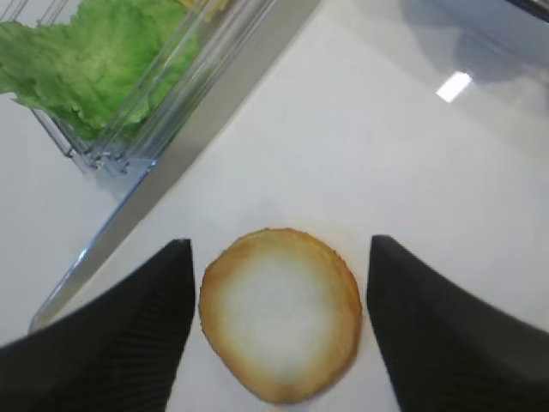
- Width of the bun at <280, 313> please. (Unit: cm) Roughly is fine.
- 9cm
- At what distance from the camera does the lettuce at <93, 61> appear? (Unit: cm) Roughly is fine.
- 26cm
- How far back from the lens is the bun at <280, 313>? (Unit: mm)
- 243mm
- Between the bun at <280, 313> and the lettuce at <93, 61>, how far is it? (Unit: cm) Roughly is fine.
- 19cm
